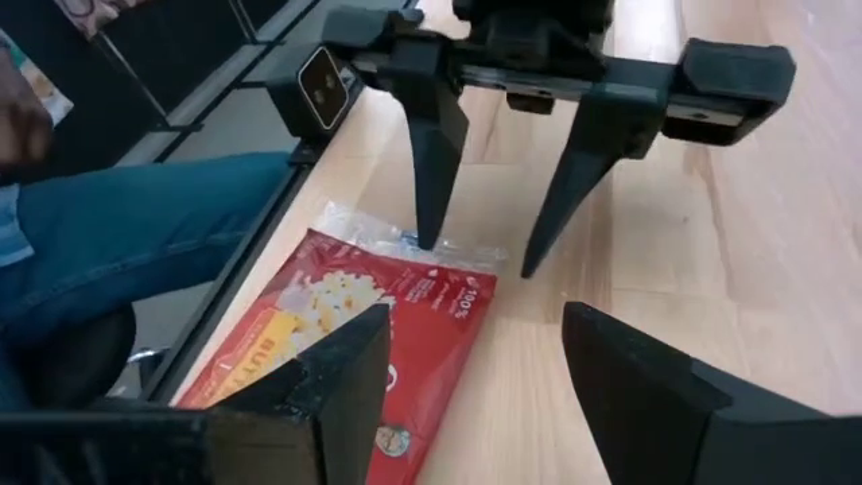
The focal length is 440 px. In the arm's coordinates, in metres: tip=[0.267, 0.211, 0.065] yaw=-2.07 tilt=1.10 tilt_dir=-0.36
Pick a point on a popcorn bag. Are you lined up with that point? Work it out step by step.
Popcorn bag: pixel (357, 264)
Going straight down, the gripper lands at: (510, 415)
Offset right in the image ≈ -0.061 m
Offset up in the image ≈ 0.069 m
Image right, in the arm's axes = (cos(yaw), sin(yaw)) = (cos(-2.07), sin(-2.07)) = (-0.479, -0.878)
Image up, in the arm's axes = (-sin(yaw), cos(yaw)) = (0.878, -0.479)
Move = offset right * image right + offset up * image up = -0.061 * (-0.479, -0.878) + 0.069 * (0.878, -0.479) = (0.090, 0.021) m
Target = tip + move = (0.267, 0.211) + (0.090, 0.021) = (0.357, 0.232) m
Distance to move = sqrt(0.090^2 + 0.021^2) = 0.092 m
Lined up (within 0.02 m)? 0.092 >= 0.02, so no
